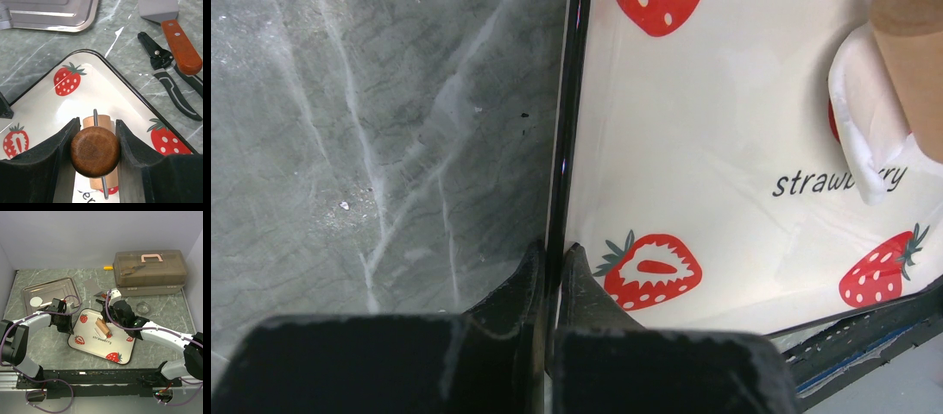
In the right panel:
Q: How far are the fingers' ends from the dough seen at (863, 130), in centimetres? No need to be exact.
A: 16 cm.
